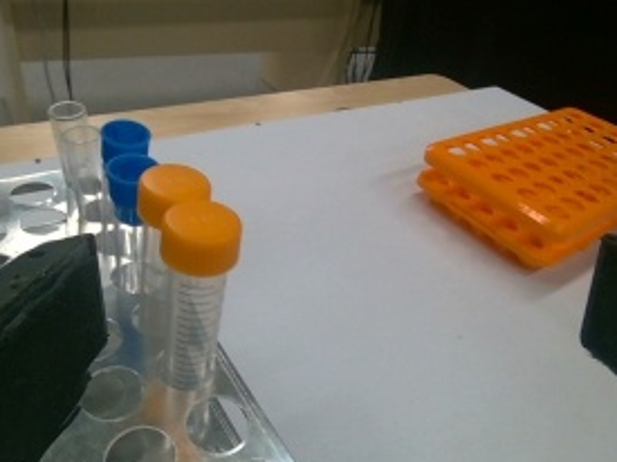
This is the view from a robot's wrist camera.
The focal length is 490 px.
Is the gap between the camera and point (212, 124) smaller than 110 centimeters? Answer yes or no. yes
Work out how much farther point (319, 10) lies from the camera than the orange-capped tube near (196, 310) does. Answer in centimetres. 167.5 centimeters
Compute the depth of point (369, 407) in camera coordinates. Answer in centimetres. 24.3 centimeters
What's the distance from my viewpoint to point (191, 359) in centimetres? 14.6 centimeters
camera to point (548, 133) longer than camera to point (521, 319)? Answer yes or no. yes
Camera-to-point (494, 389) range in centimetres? 26.6 centimeters
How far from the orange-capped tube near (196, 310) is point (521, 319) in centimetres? 24.9 centimeters
